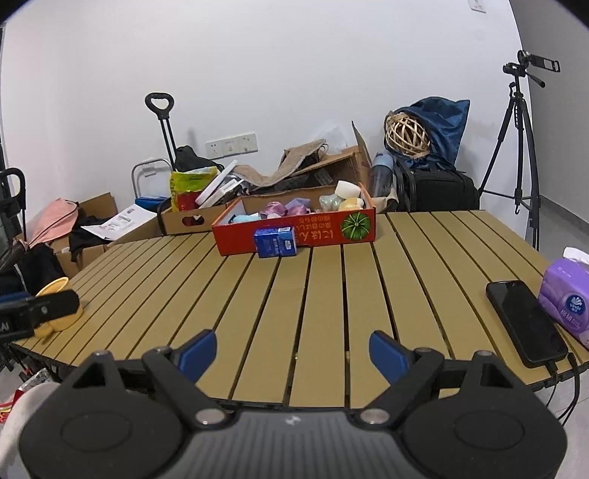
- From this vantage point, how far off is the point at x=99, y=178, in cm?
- The point at x=99, y=178 sits about 140 cm away.
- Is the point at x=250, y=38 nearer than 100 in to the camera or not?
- yes
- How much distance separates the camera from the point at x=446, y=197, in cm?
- Roughly 80 cm from the viewpoint.
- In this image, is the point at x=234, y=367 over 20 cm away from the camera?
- yes
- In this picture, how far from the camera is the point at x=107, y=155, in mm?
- Roughly 1335 mm from the viewpoint.
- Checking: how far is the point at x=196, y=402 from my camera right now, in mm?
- About 57 mm from the camera.
